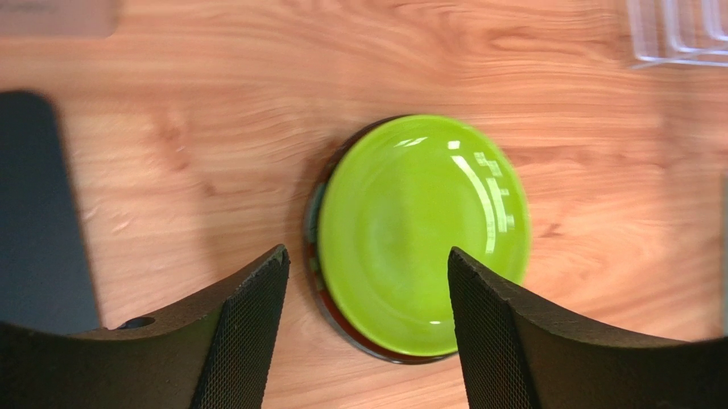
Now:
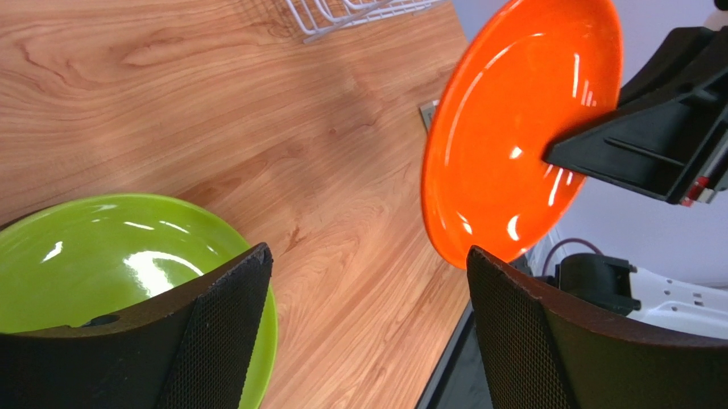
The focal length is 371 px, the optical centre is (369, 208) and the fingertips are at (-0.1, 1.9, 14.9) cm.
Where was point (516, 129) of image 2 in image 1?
out of view
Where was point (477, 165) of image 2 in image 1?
out of view
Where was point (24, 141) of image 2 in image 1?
[421, 73]
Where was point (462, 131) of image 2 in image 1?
out of view
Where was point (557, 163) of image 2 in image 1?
out of view
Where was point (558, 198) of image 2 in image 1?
out of view
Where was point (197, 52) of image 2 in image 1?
[541, 50]
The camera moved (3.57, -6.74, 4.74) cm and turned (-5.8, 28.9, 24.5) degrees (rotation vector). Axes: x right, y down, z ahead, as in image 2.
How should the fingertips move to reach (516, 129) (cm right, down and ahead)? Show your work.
Same point in image 1: out of view, so can't triangulate
Estimated depth ≈ 20.4 cm
Right of the camera = (x - centre x) * depth / focal length = (516 - 369) * 20.4 / 371 = 8.1 cm
Down from the camera = (y - centre y) * depth / focal length = (129 - 208) * 20.4 / 371 = -4.3 cm
Offset = (right, down, depth) - fingertips = (8.1, -4.3, 20.4) - (-0.1, 1.9, 14.9) = (8.2, -6.2, 5.5) cm
Between the fingers? no
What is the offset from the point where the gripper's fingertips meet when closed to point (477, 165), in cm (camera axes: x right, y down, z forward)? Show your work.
Same point in image 1: out of view, so can't triangulate
Estimated depth ≈ 19.3 cm
Right of the camera = (x - centre x) * depth / focal length = (477 - 369) * 19.3 / 371 = 5.6 cm
Down from the camera = (y - centre y) * depth / focal length = (165 - 208) * 19.3 / 371 = -2.2 cm
Offset = (right, down, depth) - fingertips = (5.6, -2.2, 19.3) - (-0.1, 1.9, 14.9) = (5.7, -4.1, 4.4) cm
Between the fingers? no
